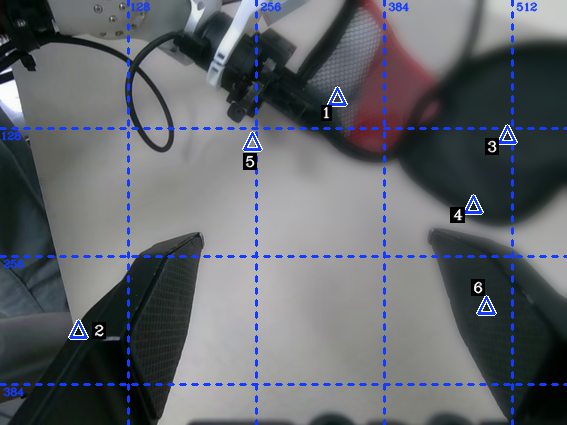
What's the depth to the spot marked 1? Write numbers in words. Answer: twelve inches
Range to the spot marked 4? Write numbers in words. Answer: eleven inches
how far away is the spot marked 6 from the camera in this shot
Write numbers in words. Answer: three inches
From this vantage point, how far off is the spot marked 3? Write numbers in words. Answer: twelve inches
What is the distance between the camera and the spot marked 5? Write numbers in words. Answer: fourteen inches
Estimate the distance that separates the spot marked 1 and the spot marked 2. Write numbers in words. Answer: eleven inches
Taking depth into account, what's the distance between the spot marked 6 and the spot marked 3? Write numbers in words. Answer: twelve inches
